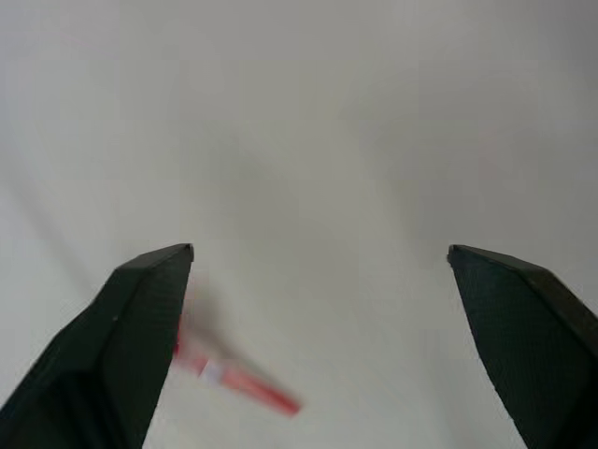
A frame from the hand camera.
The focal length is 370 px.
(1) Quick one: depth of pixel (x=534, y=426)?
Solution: About 67 millimetres
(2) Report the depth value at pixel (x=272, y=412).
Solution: About 195 millimetres
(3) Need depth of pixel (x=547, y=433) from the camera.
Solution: About 64 millimetres
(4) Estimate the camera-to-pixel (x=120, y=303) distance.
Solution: About 65 millimetres
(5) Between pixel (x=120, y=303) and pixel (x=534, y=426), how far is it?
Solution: About 79 millimetres
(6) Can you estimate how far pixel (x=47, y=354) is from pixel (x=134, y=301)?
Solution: About 15 millimetres
